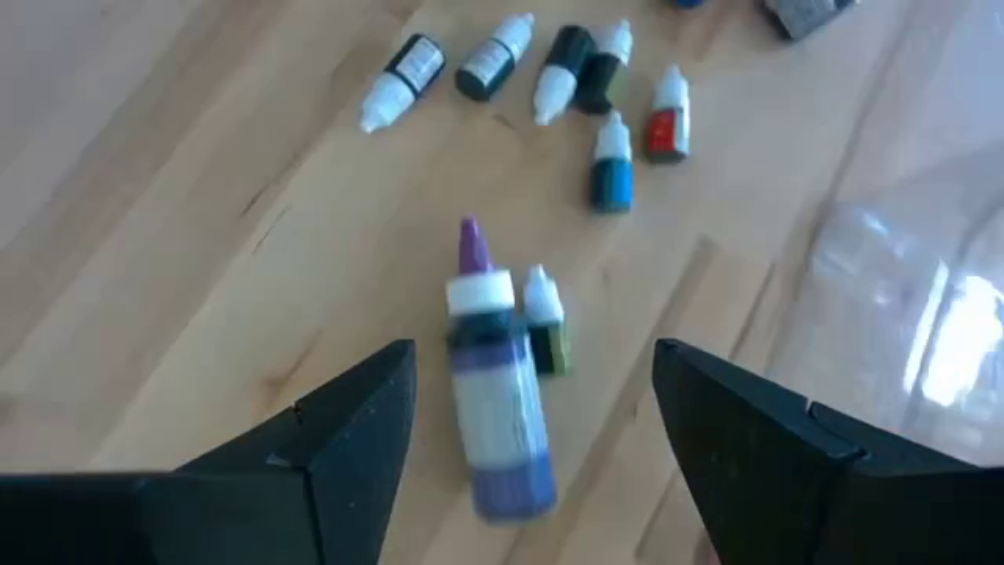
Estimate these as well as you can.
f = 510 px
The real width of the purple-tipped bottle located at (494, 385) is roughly 3.2 centimetres.
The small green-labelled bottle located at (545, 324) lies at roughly 22.7 centimetres from the camera.
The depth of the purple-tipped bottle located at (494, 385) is 19.8 centimetres.
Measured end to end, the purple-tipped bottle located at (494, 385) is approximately 12.3 centimetres.
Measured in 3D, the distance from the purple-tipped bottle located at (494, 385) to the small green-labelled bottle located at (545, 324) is 4.2 centimetres.
